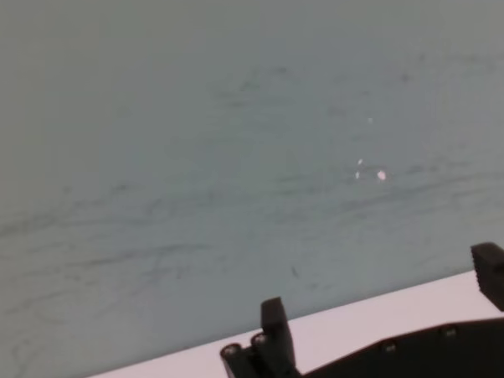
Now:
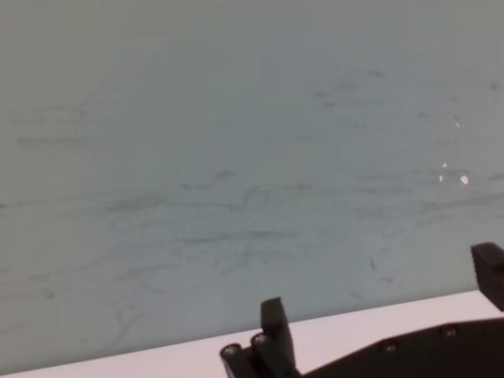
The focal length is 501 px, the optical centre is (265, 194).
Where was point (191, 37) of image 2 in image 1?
[68, 39]
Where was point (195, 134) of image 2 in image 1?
[84, 146]
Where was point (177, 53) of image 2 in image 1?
[54, 58]
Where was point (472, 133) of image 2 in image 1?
[385, 127]
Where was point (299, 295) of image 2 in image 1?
[218, 311]
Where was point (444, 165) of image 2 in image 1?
[360, 161]
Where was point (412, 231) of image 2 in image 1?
[333, 233]
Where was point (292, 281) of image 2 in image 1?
[209, 297]
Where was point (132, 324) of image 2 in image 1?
[31, 361]
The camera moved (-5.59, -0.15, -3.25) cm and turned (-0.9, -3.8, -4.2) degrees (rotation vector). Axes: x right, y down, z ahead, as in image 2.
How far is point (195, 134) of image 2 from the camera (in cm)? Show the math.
Match in image 1: (84, 146)
Lens distortion: small
Without the rotation = (84, 146) rotated by (0.9, 3.8, 4.2) degrees = (125, 127)
Disparity in x = 125 − 195 = -70 px
Pixels from centre = 125 − 265 = -140 px
Depth = (focal length × move right − pixels from centre × move ahead) / disparity = (501 × (-5.59) − (-140) × (-3.25)) / (-70) = (-2800.59 − 455) / (-70) = -3255.59 / (-70) = 46.5 cm
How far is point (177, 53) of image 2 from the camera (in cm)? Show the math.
Match in image 1: (54, 58)
Lens distortion: small
Without the rotation = (54, 58) rotated by (0.9, 3.8, 4.2) degrees = (102, 39)
Disparity in x = 102 − 177 = -75 px
Pixels from centre = 102 − 265 = -163 px
Depth = (focal length × move right − pixels from centre × move ahead) / disparity = (501 × (-5.59) − (-163) × (-3.25)) / (-75) = (-2800.59 − 529.75) / (-75) = -3330.34 / (-75) = 44.4 cm
